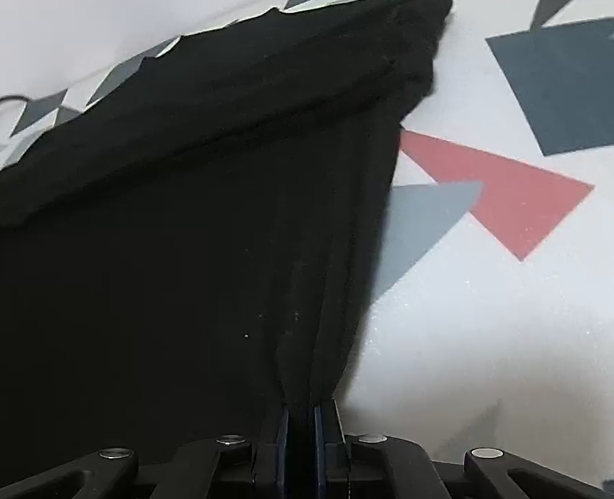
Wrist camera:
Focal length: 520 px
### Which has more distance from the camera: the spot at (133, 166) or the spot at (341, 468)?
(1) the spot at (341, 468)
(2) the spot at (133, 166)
2

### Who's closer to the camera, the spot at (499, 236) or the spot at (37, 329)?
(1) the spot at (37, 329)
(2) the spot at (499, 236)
2

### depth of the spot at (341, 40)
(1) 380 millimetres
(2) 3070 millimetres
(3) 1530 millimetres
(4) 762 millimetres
1

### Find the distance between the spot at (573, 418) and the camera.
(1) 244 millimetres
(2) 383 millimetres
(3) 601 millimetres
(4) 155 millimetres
4

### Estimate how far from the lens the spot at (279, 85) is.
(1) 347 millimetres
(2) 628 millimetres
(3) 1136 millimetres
1

